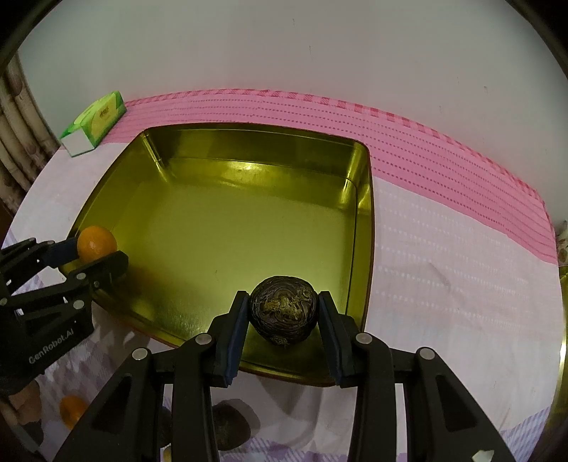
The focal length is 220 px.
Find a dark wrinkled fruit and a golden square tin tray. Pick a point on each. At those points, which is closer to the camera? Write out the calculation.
Dark wrinkled fruit: pixel (283, 313), depth ≈ 10.0 cm
Golden square tin tray: pixel (248, 141), depth ≈ 18.9 cm
Comparison: 10.0 < 18.9
Closer to the camera: dark wrinkled fruit
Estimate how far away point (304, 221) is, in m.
0.182
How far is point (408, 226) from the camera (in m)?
0.179
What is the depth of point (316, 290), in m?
0.155
